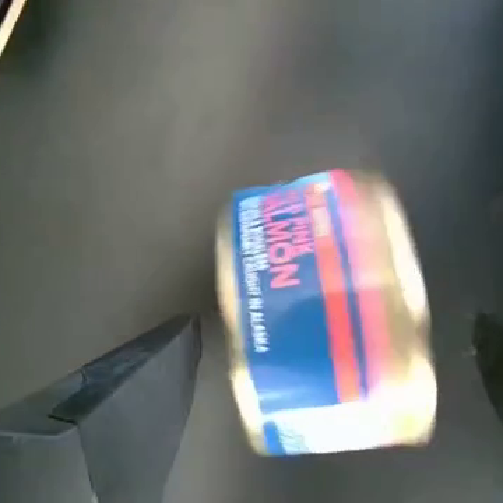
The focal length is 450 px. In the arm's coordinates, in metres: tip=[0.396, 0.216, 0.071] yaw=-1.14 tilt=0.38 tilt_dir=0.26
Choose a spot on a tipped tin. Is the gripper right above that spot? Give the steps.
Tipped tin: pixel (327, 315)
Going straight down, the gripper lands at: (344, 329)
Gap right in the picture ≈ -0.006 m
Gap up in the picture ≈ 0.005 m
Picture right, in the arm's axes = (cos(yaw), sin(yaw)) = (cos(-1.14), sin(-1.14)) = (0.418, -0.909)
Picture up, in the arm's axes = (-sin(yaw), cos(yaw)) = (0.909, 0.418)
Move = gap right × picture right + gap up × picture up = -0.006 × (0.418, -0.909) + 0.005 × (0.909, 0.418) = (0.002, 0.008) m
Goal = tip + move = (0.396, 0.216) + (0.002, 0.008) = (0.398, 0.224) m
Distance to move = √(0.002² + 0.008²) = 0.008 m
Lined up (within 0.02 m)? 0.008 < 0.02, so yes
